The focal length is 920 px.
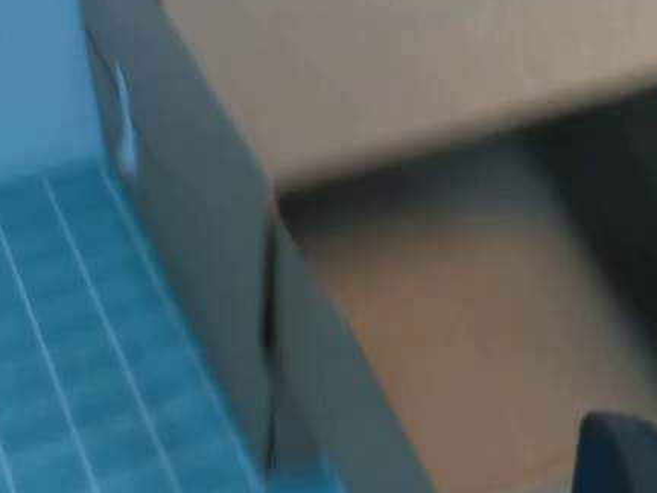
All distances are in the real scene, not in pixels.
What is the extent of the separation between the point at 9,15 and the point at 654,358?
487 millimetres

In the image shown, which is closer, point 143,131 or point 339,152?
point 339,152

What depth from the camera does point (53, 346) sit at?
2.155ft

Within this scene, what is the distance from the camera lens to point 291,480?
0.591 metres

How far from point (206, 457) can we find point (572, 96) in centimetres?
32.5

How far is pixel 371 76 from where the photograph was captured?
1.449 ft

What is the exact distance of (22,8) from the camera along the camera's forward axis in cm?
65.3

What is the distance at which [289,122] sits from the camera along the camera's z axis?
16.48 inches

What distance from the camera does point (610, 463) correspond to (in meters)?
0.100

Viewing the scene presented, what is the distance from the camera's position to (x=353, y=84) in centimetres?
43.7

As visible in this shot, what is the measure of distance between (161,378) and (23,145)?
0.237 meters

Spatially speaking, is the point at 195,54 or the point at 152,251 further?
the point at 152,251

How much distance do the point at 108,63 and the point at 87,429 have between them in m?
0.251

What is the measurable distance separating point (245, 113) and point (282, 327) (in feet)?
0.363

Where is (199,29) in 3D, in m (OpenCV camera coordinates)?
(-0.064, -0.107, 0.463)

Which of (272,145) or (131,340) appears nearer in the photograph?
(272,145)

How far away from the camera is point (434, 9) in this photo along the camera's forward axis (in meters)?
0.481

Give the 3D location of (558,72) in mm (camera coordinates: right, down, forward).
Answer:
(110, -83, 452)

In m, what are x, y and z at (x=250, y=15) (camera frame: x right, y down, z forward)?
(-0.039, -0.116, 0.470)

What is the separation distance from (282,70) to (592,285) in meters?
0.277

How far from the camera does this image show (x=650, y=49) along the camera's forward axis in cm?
46.7
